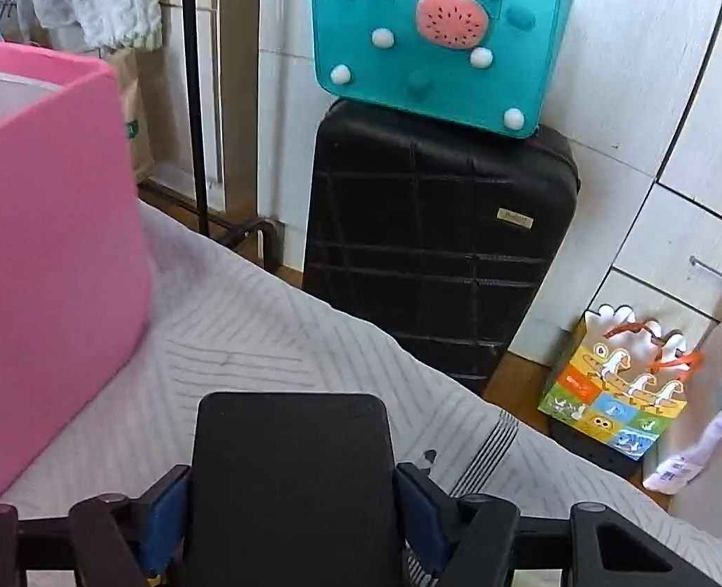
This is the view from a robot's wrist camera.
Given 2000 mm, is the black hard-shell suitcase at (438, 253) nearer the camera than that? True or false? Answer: True.
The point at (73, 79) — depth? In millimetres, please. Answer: 136 mm.
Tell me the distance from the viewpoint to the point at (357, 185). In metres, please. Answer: 0.705 m.
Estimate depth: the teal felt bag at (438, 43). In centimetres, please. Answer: 56.5 cm.
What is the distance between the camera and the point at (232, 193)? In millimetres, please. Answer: 1281 mm.
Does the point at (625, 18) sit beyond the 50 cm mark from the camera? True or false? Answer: True.
